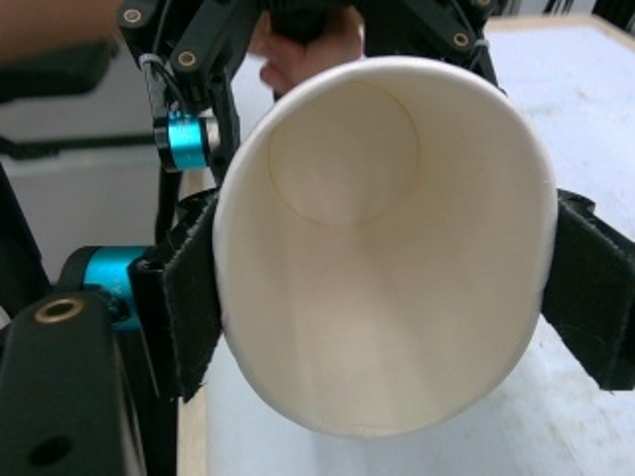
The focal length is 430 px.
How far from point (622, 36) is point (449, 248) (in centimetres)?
60.7

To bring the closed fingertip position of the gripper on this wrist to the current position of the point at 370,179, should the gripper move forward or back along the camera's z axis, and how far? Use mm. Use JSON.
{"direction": "forward", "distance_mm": 28}

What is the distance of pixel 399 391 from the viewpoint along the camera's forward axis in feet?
0.34

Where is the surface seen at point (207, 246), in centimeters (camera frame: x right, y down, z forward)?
(-2.2, 0.2, 8.7)

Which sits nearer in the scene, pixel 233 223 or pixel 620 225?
pixel 233 223

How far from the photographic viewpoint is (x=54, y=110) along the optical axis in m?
1.57

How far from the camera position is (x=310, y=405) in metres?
0.10

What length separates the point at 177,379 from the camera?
7.7 cm

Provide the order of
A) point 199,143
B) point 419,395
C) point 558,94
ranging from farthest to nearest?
point 558,94
point 199,143
point 419,395

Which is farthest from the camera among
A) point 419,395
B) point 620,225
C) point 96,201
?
point 96,201

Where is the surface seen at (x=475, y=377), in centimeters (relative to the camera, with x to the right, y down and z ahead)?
(3.7, 3.3, 9.8)

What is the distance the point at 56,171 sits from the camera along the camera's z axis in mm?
1350

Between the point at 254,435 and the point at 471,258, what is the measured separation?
0.15 metres

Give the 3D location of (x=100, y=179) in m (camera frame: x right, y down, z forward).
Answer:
(-0.641, -0.174, 1.317)

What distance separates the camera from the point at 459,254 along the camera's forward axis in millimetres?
116

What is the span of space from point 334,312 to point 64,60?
0.34 metres

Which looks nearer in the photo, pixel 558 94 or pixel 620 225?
pixel 620 225

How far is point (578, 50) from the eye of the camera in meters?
0.50

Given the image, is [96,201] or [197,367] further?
[96,201]

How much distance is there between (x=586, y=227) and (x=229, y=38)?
0.12 metres

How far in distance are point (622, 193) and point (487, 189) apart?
0.29 metres

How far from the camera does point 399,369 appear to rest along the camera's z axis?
0.360 feet

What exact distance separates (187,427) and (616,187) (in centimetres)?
34.4

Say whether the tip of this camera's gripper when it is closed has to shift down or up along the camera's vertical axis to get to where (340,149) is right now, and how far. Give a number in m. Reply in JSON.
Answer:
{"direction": "up", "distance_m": 0.033}

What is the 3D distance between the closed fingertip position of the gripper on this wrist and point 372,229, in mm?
37

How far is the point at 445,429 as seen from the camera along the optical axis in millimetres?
203

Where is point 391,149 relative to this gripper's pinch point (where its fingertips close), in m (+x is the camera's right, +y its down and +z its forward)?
(0.007, -0.033, 0.019)
